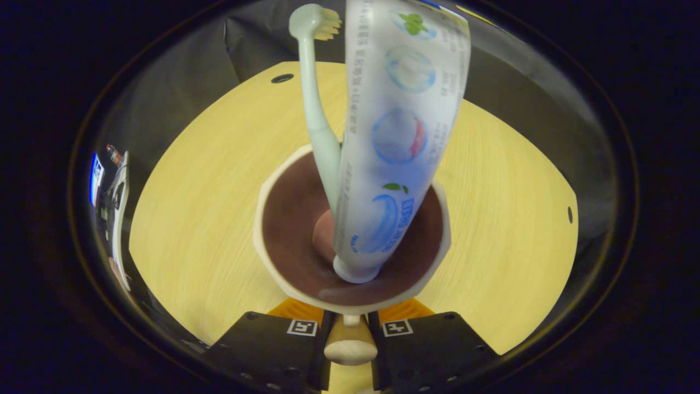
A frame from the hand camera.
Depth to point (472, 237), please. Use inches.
7.3 inches.

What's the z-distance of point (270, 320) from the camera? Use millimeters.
64 millimeters.

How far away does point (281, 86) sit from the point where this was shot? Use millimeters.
266 millimeters.

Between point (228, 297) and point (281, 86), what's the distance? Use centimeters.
43.5 centimeters.

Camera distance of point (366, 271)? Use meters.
0.092 meters.

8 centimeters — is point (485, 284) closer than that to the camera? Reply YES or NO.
NO.

